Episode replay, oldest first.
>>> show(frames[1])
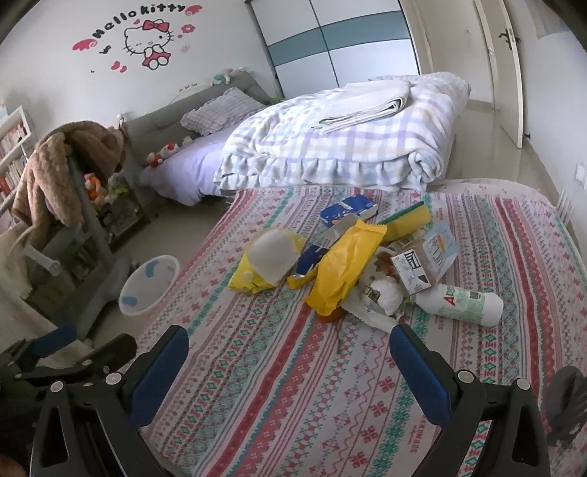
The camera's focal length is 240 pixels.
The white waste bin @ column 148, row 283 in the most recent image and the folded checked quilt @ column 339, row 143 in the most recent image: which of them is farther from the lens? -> white waste bin
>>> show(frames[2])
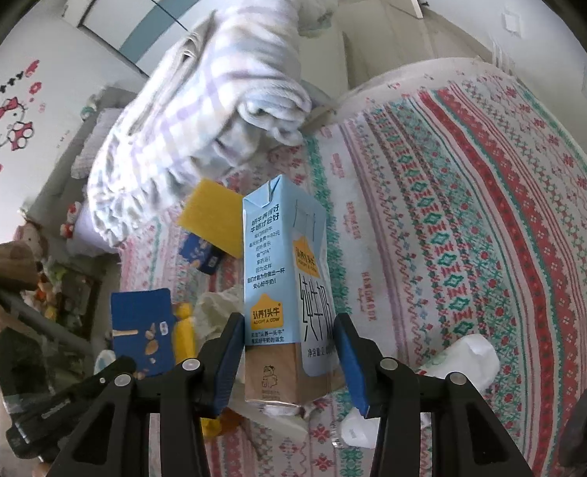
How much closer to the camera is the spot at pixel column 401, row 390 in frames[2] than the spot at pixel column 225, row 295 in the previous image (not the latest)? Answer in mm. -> 310
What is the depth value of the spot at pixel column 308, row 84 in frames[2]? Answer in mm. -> 288
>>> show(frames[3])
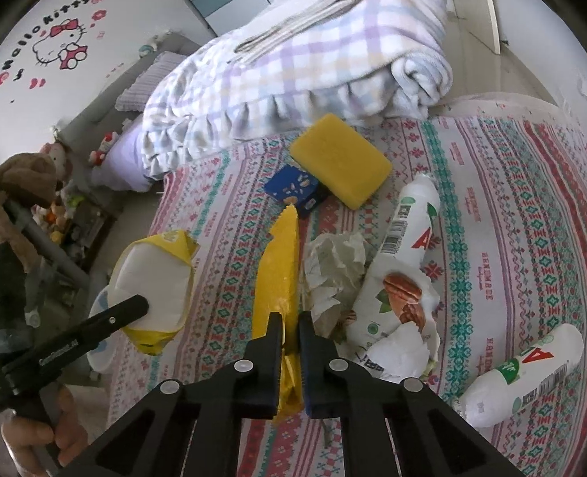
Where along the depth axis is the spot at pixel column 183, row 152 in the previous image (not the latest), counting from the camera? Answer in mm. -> 269
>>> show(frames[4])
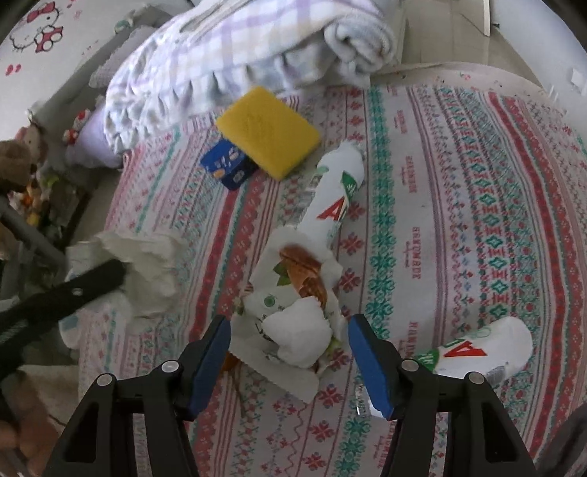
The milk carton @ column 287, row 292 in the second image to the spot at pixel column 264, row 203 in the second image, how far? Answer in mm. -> 52
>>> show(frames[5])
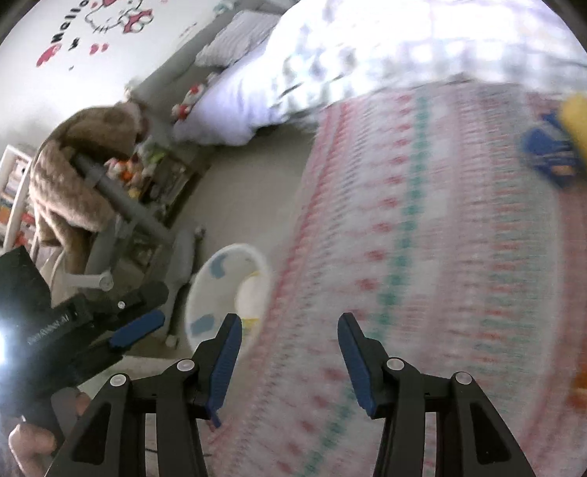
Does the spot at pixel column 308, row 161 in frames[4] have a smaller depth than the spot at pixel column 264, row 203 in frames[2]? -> no
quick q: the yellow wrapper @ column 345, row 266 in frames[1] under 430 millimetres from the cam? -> yes
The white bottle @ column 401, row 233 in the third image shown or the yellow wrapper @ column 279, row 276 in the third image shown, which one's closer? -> yellow wrapper
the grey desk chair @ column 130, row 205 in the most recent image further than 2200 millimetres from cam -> no
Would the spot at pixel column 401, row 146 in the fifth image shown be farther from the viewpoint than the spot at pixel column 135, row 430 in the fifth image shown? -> yes
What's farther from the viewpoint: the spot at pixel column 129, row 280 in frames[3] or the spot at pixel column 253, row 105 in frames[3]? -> spot at pixel column 253, row 105 in frames[3]
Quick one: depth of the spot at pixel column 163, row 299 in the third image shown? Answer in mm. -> 179
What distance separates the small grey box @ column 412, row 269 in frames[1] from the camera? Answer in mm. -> 227
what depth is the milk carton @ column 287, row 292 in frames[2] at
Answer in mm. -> 102
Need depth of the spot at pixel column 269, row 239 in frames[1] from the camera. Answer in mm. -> 344
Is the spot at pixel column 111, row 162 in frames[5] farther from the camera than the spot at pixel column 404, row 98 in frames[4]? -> yes
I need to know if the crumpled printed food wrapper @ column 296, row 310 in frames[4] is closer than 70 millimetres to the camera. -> no
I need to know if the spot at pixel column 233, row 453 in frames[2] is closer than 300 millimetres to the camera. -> yes
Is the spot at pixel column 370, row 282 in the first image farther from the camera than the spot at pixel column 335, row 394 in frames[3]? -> yes
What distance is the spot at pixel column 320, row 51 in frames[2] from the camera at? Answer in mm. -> 780
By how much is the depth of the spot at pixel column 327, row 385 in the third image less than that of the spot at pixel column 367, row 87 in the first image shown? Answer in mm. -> 449
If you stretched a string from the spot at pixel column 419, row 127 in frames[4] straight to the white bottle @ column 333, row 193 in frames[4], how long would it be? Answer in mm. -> 133
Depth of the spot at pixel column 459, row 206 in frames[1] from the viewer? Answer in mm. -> 374
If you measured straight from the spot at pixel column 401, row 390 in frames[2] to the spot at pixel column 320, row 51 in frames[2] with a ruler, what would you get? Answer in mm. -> 1106
